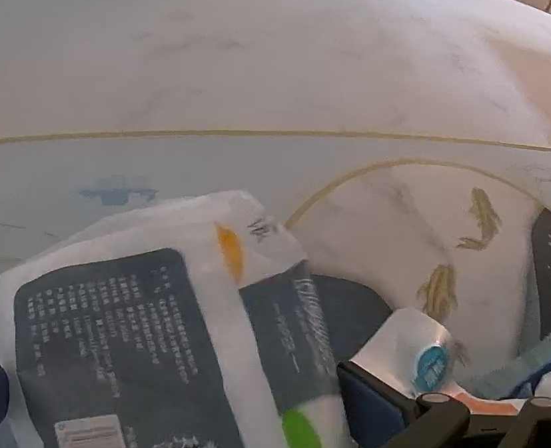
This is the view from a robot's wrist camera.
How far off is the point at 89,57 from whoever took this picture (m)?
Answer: Approximately 0.307 meters.
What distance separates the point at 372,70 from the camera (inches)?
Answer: 14.1 inches or so.
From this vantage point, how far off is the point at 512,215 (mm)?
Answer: 293 millimeters or so.
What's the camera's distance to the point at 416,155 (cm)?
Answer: The point at 416,155 sits about 30.6 centimeters away.
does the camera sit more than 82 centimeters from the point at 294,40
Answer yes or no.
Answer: No
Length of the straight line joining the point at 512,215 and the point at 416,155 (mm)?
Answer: Around 69 millimeters.
